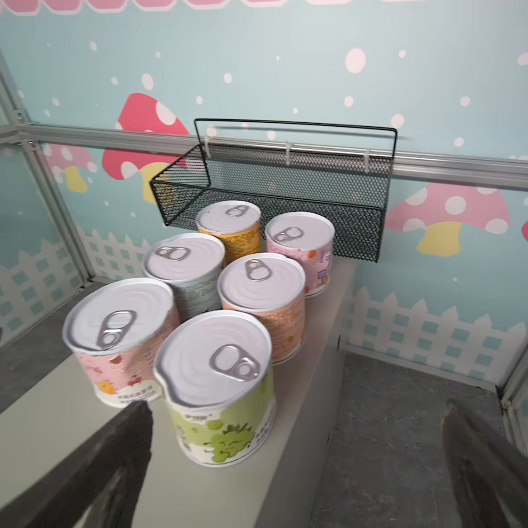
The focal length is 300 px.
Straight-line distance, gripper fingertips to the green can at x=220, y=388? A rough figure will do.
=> 10 cm
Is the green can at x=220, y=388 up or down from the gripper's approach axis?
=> down
